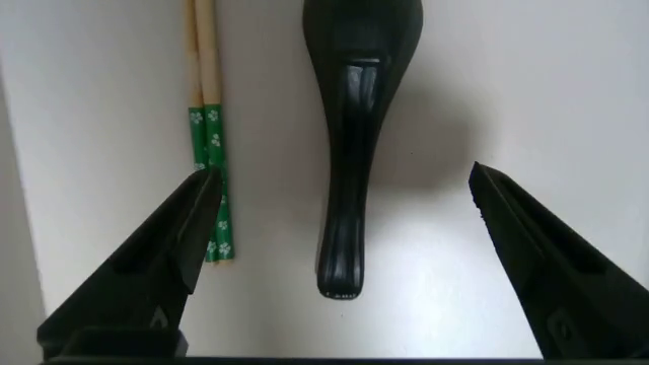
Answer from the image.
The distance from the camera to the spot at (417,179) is 15.6 cm.
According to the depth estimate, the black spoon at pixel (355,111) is 13.0 cm from the camera.
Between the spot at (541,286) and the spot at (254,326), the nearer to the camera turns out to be the spot at (541,286).
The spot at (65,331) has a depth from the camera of 6.2 cm.
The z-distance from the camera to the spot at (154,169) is 16.0 cm.
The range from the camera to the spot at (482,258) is 16.3 cm.
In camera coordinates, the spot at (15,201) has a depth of 15.9 cm.
